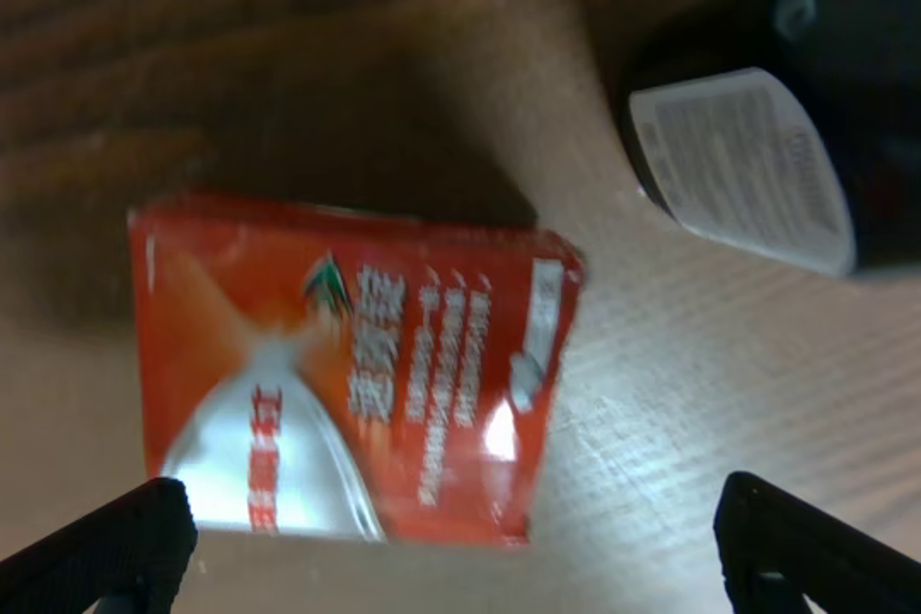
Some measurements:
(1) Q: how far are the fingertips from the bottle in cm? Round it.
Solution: 8 cm
